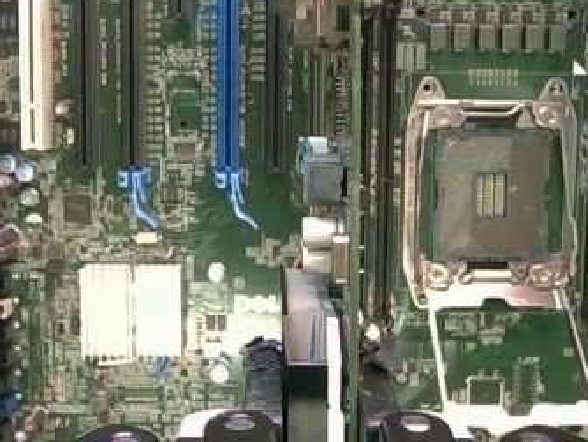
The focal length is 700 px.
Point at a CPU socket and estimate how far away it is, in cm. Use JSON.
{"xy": [492, 191], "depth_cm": 30.6}
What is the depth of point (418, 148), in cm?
30.4
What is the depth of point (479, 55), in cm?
30.2
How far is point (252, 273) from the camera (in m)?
0.309
